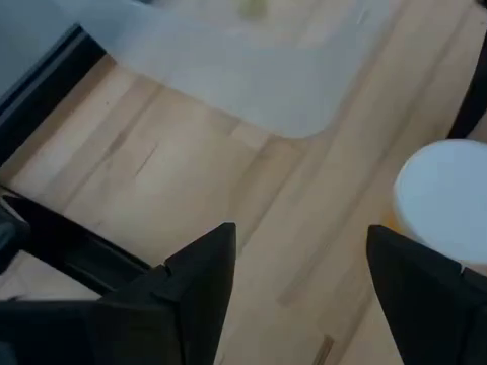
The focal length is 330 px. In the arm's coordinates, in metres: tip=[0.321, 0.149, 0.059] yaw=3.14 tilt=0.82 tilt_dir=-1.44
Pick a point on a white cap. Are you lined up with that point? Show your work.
White cap: pixel (468, 206)
Where the gripper would land if lowered vertically: (316, 280)
Error right in the image ≈ 0.055 m
Error up in the image ≈ 0.012 m
Image right, in the arm's axes = (cos(yaw), sin(yaw)) = (cos(3.14), sin(3.14)) = (-1.000, 0.002)
Image up, in the arm's axes = (-sin(yaw), cos(yaw)) = (-0.002, -1.000)
Move = error right × image right + error up × image up = 0.055 × (-1.000, 0.002) + 0.012 × (-0.002, -1.000) = (-0.055, -0.012) m
Target = tip + move = (0.321, 0.149) + (-0.055, -0.012) = (0.266, 0.137) m
Length of the move = √((-0.055)² + (-0.012)²) = 0.056 m
Lined up (within 0.02 m)? 0.056 ≥ 0.02, so no
